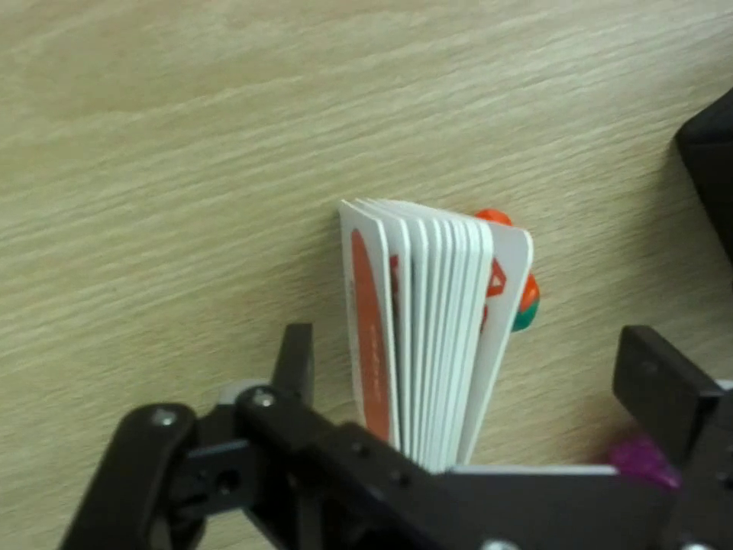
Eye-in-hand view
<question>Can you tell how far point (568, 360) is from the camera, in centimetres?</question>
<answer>~26.7 centimetres.</answer>
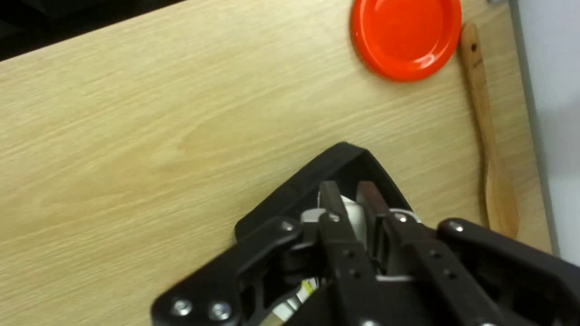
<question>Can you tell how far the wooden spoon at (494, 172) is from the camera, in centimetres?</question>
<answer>~44.6 centimetres.</answer>
